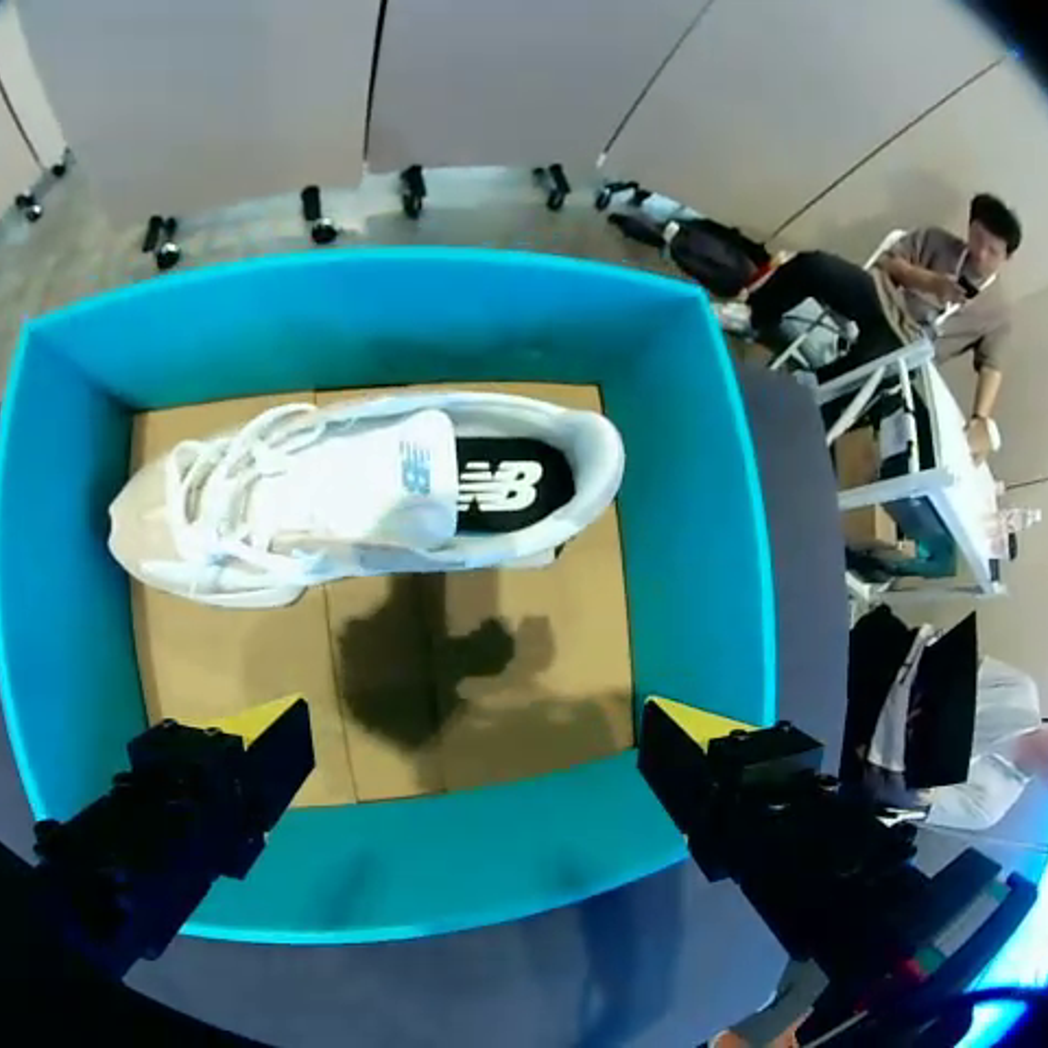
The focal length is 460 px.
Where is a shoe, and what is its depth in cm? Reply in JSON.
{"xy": [411, 481], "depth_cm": 19.4}
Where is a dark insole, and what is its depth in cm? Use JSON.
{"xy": [514, 479], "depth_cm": 26.6}
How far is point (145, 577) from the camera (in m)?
0.201
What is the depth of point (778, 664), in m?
0.361
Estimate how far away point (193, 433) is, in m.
0.268
